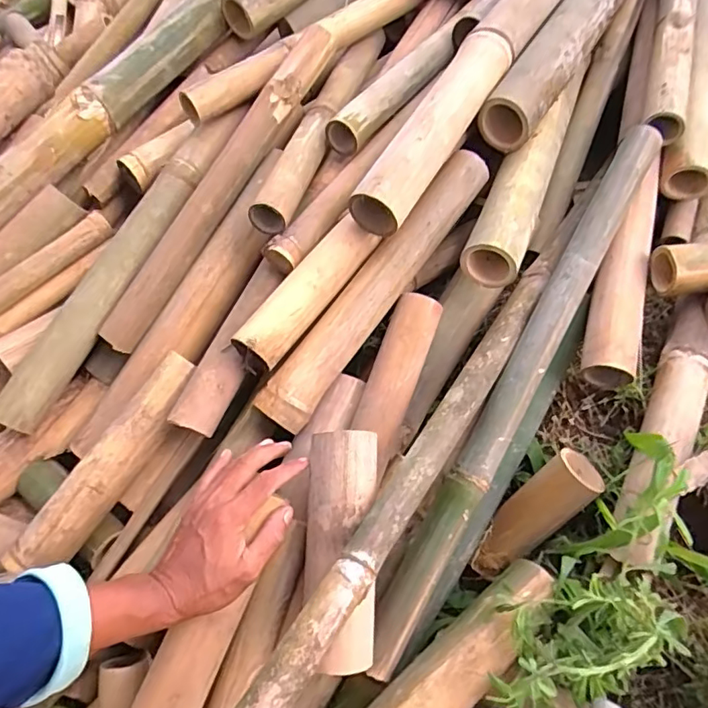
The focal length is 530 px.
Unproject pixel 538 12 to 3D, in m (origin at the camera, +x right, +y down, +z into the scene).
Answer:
(0.247, -0.458, 0.716)

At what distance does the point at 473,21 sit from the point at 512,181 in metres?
0.251

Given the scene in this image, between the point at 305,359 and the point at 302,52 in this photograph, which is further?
the point at 302,52

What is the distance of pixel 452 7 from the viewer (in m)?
0.871

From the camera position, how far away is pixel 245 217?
2.303 ft

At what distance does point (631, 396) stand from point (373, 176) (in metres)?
0.395

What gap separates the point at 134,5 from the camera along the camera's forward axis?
37.26 inches

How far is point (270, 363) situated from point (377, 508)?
0.669 ft

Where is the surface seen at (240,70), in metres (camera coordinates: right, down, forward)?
(-0.157, -0.390, 0.736)

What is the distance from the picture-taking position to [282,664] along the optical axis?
15.61 inches

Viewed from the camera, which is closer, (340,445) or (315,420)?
(340,445)

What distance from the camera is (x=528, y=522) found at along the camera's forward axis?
59.6 cm

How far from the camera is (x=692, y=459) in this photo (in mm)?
565

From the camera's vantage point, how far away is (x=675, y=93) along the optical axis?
685mm

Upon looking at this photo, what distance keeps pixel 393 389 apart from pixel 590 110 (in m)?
0.572

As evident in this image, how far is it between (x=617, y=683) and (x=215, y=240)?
2.154 feet

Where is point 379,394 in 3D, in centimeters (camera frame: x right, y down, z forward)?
(2.8, 4.5, 59.2)

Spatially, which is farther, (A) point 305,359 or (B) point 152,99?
(B) point 152,99

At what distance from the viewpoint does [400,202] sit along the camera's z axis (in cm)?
58.5

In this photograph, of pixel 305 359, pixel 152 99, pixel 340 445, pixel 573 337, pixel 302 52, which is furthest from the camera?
pixel 152 99

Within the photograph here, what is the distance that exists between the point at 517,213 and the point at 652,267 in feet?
0.584

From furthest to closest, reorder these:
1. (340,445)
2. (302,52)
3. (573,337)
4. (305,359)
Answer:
1. (302,52)
2. (573,337)
3. (305,359)
4. (340,445)

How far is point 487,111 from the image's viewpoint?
66.6 cm
